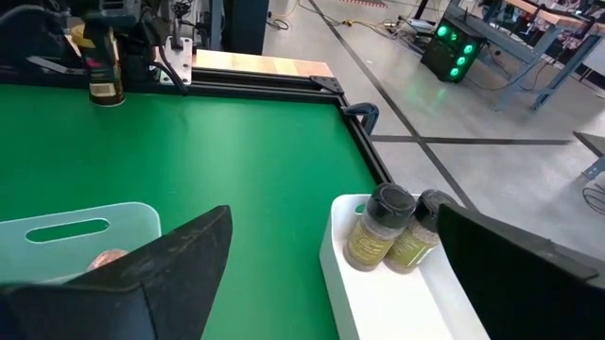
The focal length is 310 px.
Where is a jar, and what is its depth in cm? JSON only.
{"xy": [383, 220], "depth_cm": 30.2}
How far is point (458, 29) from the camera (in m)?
3.09
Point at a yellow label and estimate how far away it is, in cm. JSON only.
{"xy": [369, 248], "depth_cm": 33.1}
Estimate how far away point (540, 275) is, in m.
0.07
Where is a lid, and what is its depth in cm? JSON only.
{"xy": [391, 202], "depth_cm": 30.0}
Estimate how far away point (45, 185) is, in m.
0.35
